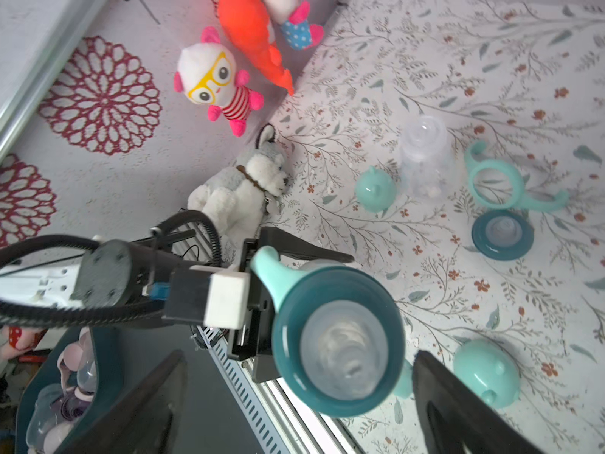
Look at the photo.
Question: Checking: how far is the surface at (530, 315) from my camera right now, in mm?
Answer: 326 millimetres

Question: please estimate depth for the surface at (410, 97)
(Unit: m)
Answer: 0.489 metres

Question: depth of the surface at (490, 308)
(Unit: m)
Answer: 0.346 metres

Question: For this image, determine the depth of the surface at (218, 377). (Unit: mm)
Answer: 516 millimetres

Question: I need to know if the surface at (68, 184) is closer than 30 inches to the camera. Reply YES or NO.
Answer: YES

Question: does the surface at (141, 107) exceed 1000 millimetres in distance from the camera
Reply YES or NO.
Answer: NO

